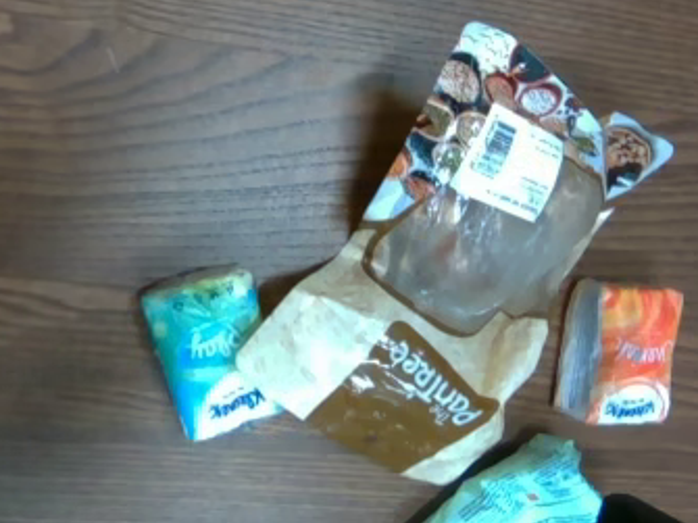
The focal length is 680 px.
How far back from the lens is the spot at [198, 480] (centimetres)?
33.9 cm

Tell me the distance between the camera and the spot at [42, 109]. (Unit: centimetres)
30.6 cm

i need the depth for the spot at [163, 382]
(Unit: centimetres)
33.0 cm

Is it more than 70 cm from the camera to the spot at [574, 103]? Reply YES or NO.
NO

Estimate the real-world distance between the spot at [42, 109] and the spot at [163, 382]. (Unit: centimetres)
14.4 cm

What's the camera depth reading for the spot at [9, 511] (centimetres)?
31.2 cm

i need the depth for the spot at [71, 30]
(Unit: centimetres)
30.8 cm

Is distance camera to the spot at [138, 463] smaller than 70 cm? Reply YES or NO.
YES

